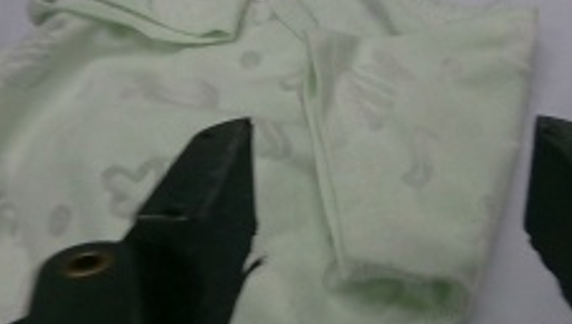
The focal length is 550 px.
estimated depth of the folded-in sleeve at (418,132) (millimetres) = 167
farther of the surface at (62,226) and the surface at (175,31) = surface at (175,31)
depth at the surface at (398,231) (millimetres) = 148
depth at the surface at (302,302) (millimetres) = 148
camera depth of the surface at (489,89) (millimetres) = 181
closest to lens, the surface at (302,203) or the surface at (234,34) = surface at (302,203)
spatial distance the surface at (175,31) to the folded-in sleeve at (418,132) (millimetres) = 107
